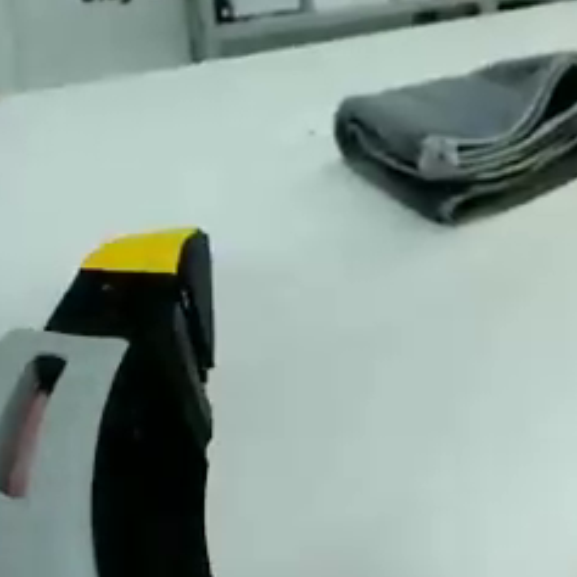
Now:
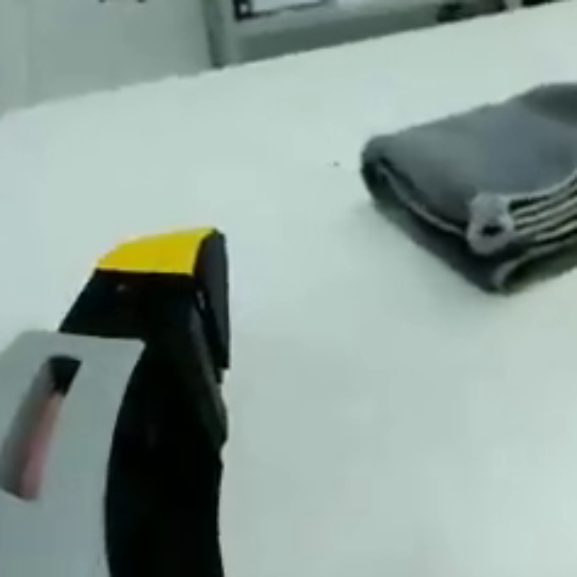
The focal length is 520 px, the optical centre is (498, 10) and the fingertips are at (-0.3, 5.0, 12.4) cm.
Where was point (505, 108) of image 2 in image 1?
[462, 80]
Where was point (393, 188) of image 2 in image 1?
[360, 142]
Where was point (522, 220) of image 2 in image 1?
[467, 160]
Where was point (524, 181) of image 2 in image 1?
[472, 131]
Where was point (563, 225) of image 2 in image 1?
[504, 167]
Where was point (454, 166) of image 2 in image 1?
[413, 121]
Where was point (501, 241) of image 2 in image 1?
[445, 172]
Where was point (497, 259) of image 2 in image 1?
[444, 190]
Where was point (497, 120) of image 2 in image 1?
[455, 89]
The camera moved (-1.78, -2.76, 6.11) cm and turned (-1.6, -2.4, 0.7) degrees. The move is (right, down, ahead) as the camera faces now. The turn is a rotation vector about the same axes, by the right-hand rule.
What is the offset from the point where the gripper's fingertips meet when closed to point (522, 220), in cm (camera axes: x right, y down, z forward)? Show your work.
Match in image 1: (467, 160)
Lens distortion: too large to triangulate
Depth ≈ 27.2 cm
Right of the camera ≈ 1.3 cm
Down from the camera ≈ 11.7 cm
Offset = (right, down, depth) - fingertips = (1.3, 11.7, 27.2) - (-0.3, 5.0, 12.4) = (1.6, 6.7, 14.8) cm
Would the fingertips close on that exact spot? no
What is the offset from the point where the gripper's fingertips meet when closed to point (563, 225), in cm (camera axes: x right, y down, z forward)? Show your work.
Match in image 1: (504, 167)
Lens distortion: too large to triangulate
Depth ≈ 28.2 cm
Right of the camera ≈ 3.8 cm
Down from the camera ≈ 12.5 cm
Offset = (right, down, depth) - fingertips = (3.8, 12.5, 28.2) - (-0.3, 5.0, 12.4) = (4.1, 7.5, 15.8) cm
Would the fingertips close on that exact spot? no
